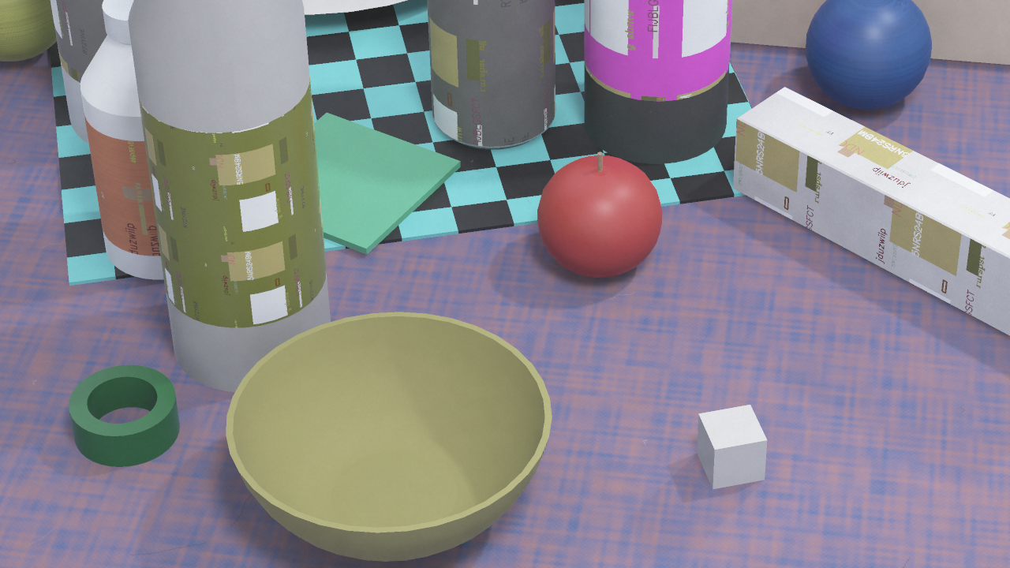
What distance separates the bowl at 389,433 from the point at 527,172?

21.3 cm.

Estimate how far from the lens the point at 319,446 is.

109.6 cm.

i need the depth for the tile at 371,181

125.7 cm.

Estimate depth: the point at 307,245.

110.8 cm.

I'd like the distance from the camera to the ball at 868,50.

126.2 cm.

